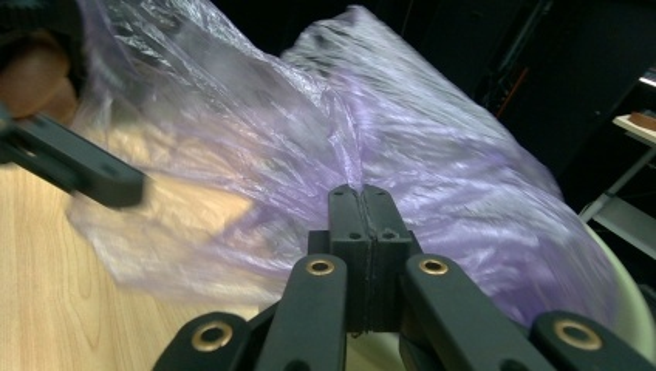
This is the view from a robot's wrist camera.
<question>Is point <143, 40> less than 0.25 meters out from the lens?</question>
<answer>Yes</answer>
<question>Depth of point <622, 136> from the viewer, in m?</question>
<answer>Roughly 1.404 meters</answer>
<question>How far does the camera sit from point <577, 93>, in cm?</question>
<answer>Roughly 143.5 centimeters</answer>
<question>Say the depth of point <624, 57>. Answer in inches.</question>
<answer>Roughly 49.9 inches</answer>
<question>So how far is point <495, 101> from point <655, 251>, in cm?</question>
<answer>Roughly 100.1 centimeters</answer>
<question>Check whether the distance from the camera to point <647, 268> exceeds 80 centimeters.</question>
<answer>Yes</answer>
